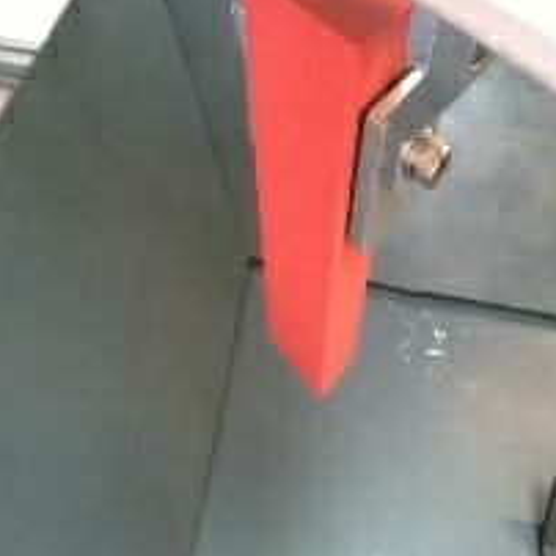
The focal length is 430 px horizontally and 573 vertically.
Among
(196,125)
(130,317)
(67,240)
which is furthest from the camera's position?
(196,125)

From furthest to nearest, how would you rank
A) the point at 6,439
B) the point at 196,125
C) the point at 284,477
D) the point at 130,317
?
the point at 196,125
the point at 284,477
the point at 130,317
the point at 6,439

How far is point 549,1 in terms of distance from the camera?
62 mm

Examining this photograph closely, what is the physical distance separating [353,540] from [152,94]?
30.5 cm

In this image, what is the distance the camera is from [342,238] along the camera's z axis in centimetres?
15.1

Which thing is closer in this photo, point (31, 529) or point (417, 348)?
point (31, 529)

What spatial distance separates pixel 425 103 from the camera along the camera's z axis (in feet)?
0.338

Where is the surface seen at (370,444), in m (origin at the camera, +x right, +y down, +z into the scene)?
(0.074, 0.099, 0.344)

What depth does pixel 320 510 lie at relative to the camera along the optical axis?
32.4 centimetres

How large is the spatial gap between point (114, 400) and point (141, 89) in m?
0.185

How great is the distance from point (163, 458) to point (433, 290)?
9.89 inches

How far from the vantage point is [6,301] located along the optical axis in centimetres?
24.7

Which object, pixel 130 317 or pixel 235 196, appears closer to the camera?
pixel 130 317

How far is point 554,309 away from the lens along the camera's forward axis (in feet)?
1.236

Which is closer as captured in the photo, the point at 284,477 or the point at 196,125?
the point at 284,477

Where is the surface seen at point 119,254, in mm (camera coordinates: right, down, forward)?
(-111, -13, 307)

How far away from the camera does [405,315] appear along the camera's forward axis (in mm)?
391

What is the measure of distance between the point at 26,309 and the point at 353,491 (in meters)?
0.243

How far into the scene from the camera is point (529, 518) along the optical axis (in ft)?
1.047

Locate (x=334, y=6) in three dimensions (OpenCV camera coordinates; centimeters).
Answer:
(1.4, -5.1, 10.5)

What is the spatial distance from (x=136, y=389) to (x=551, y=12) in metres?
0.286

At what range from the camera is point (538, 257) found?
0.372 meters

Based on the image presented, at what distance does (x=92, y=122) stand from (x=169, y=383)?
152 millimetres
